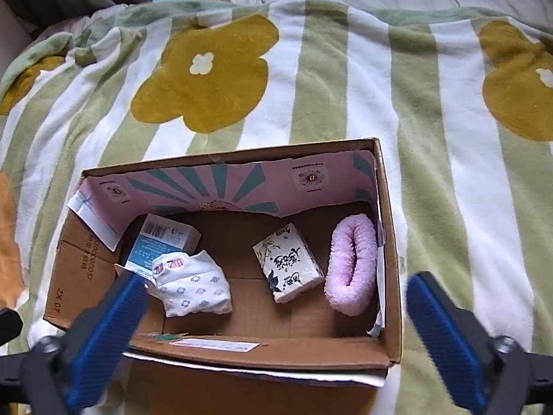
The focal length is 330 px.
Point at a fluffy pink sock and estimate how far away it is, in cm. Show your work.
Position in the image: (351, 279)
Endpoints: (346, 314), (360, 213)
Size in pixels = √((360 − 346)² + (314 − 213)²) = 102 px
Physical size ≈ 8.5 cm
Distance = focal length × physical size / size in pixels = 330 × 8.5 / 102 = 27.5 cm
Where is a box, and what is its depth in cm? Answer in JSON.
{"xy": [236, 198], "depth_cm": 33.0}
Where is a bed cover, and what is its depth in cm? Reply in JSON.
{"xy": [533, 126], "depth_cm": 31.5}
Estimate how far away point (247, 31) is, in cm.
51.6
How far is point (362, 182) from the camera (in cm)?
29.1
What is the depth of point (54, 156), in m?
0.458
